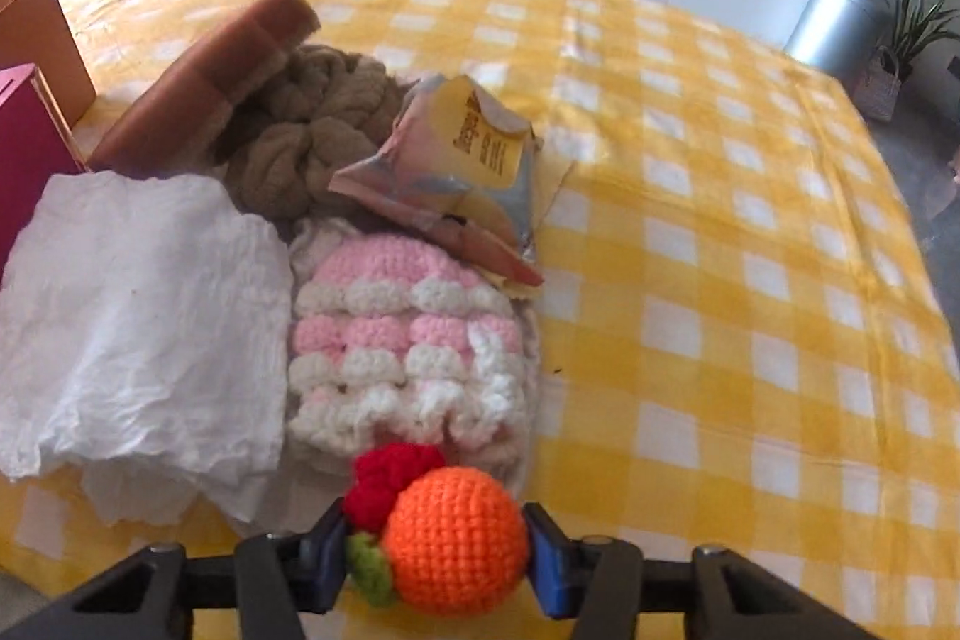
> How wide should I open the fingers to get around the orange crochet ball at pixel (456,545), in inches? Digits only.
1.2
> what is distance between the white cloth at pixel (141,315) and the orange crochet ball at pixel (456,545)
In inches, please. Digits only.
4.6
> Which one is closer up, the orange crochet ball at pixel (456,545) or the snack packet at pixel (460,170)?
orange crochet ball
